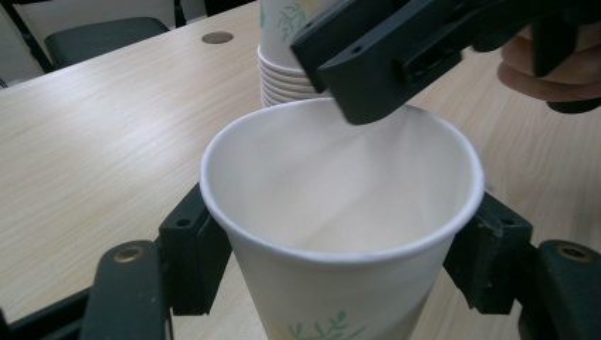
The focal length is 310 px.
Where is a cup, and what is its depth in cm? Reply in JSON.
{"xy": [340, 201], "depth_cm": 10.5}
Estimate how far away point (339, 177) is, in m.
0.10
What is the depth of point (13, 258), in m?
0.21
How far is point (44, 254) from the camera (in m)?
0.21
